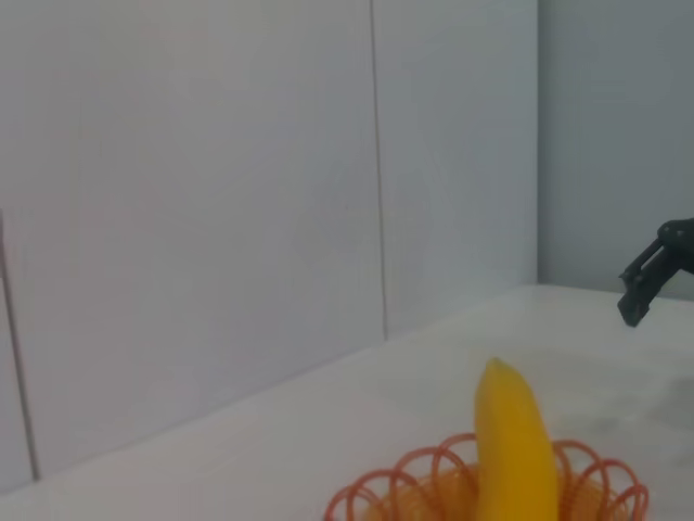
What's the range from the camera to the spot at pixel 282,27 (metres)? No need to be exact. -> I'd estimate 0.58m.
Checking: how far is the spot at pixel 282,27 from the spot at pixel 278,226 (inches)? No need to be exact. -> About 7in, straight-line.
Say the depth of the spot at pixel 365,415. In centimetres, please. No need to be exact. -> Estimated at 54cm.
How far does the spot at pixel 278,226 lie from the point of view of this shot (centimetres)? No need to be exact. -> Approximately 60cm.
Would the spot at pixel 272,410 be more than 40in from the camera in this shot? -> No
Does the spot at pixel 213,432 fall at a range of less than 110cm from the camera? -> Yes
